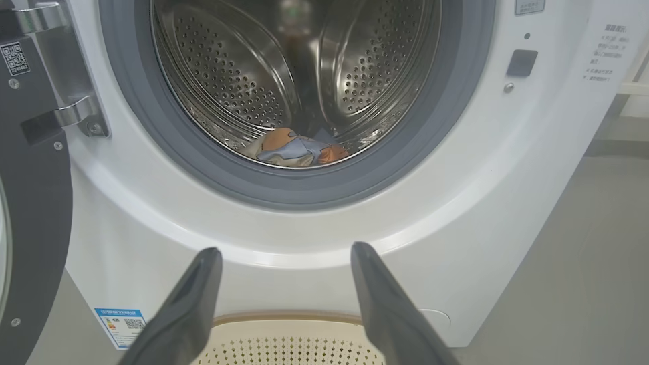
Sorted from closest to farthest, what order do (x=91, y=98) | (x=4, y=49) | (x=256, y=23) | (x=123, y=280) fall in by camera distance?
(x=4, y=49)
(x=91, y=98)
(x=123, y=280)
(x=256, y=23)

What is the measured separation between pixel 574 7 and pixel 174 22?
52.6 centimetres

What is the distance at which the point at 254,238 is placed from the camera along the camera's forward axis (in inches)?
14.87

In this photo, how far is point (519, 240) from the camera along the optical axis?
38.7 centimetres

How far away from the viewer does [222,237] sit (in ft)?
1.226

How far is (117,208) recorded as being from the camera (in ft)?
1.048

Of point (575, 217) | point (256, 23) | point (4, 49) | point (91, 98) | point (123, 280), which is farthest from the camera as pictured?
point (575, 217)

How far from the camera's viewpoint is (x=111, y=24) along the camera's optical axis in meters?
0.241

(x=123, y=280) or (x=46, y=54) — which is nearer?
(x=46, y=54)

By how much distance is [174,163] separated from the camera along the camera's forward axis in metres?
0.318

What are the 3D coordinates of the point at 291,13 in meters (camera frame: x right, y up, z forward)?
(-0.056, 0.287, 0.554)

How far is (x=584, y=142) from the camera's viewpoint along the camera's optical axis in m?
0.322

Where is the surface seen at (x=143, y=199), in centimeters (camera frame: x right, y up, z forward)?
(-19.5, -1.8, 33.3)

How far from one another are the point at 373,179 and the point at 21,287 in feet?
1.056

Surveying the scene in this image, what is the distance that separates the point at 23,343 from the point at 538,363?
25.83 inches

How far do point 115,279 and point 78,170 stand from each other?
0.523ft

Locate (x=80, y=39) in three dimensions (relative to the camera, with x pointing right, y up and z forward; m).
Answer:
(-0.196, 0.116, 0.244)

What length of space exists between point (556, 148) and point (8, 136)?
0.452 m

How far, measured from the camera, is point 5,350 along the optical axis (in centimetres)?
21.4

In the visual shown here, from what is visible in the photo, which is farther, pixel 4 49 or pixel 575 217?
pixel 575 217

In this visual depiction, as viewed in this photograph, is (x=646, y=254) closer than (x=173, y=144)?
No

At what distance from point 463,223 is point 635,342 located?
18.50 inches

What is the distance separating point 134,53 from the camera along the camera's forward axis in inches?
10.06
